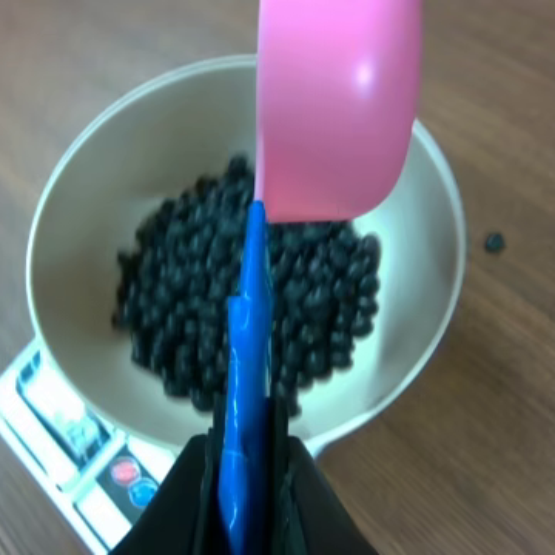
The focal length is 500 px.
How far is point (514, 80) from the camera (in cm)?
31.6
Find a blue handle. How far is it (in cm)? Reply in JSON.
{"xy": [250, 307], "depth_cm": 9.6}
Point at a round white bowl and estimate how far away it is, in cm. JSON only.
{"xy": [165, 136], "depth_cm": 24.2}
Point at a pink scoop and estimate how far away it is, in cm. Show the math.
Position in the image: (339, 45)
Endpoints: (257, 109), (414, 112)
Size in the image = sqrt((414 - 257)^2 + (112 - 109)^2) = 157 px
Physical size: about 4.0 cm
Distance = focal length * physical size / size in the image = 500 * 4.0 / 157 = 12.7 cm
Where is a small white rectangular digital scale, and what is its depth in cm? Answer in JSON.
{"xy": [96, 469], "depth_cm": 25.0}
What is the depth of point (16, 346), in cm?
30.1
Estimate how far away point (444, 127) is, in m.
0.312
